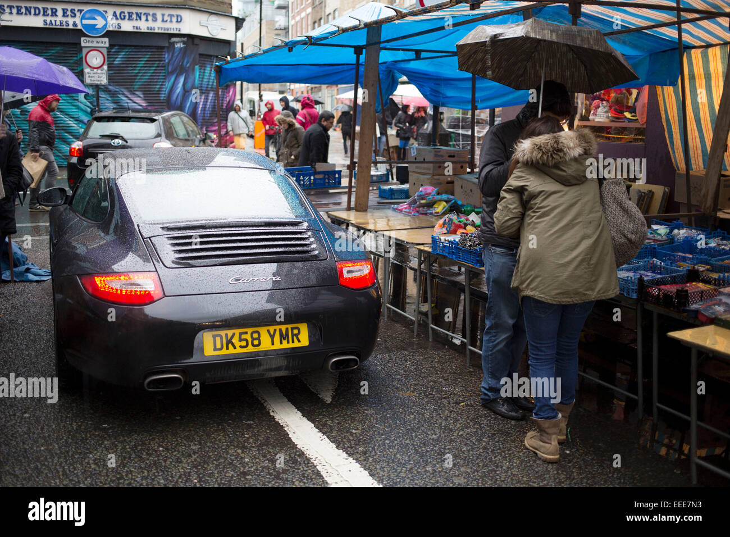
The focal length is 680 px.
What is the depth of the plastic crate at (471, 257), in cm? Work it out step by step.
Opposite edges: (455, 256), (482, 256)
Real size: about 20.5 cm
Size in pixels = 482 - 455 = 27 px
Depth = focal length * real size / size in pixels = 680 * 20.5 / 27 = 516.3 cm
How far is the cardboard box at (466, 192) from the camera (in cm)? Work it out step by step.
Opposite edges: (475, 172), (475, 207)
Real size: about 35.5 cm
Size in pixels = 207 - 172 = 35 px
Depth = focal length * real size / size in pixels = 680 * 35.5 / 35 = 689.7 cm
